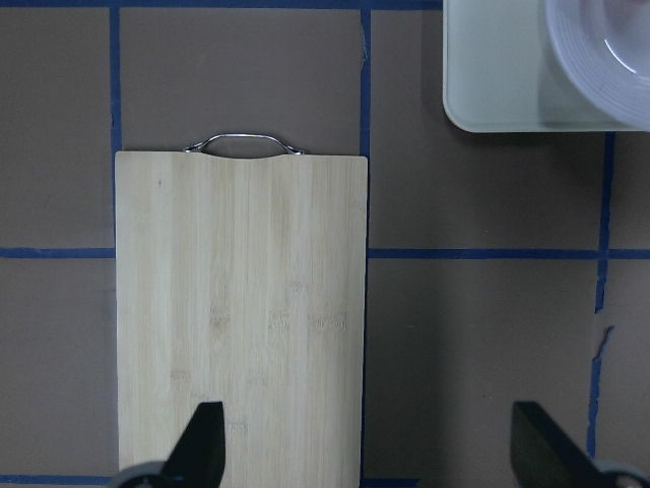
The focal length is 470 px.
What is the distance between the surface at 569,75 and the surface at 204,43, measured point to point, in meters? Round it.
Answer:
Just about 0.35 m.
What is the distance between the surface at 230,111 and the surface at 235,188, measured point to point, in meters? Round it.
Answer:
Just about 0.08 m.
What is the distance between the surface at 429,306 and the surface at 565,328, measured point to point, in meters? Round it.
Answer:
Just about 0.14 m.
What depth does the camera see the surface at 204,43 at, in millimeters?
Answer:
The surface at 204,43 sits about 456 mm away.
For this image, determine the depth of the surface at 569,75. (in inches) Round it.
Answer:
Estimated at 18 in.
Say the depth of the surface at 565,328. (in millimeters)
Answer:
Around 472 mm.
